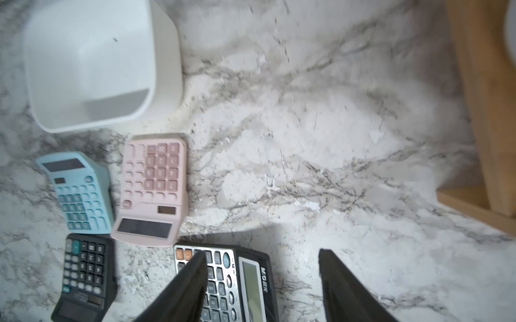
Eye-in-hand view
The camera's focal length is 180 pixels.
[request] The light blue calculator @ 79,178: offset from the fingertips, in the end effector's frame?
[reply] 314 mm left, then 78 mm down, then 201 mm forward
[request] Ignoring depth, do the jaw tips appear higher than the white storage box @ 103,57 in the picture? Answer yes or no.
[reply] no
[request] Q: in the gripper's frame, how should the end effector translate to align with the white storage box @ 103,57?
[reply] 271 mm left, then 97 mm up
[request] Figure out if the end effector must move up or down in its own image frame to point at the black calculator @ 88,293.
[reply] down
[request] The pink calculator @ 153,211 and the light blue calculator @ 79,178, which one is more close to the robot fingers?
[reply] the pink calculator
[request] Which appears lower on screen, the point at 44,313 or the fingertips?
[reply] the point at 44,313
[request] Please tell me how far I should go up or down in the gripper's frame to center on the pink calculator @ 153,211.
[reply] 97 mm down
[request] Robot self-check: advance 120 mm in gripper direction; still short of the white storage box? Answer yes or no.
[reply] yes
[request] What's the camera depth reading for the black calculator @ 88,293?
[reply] approx. 327 mm
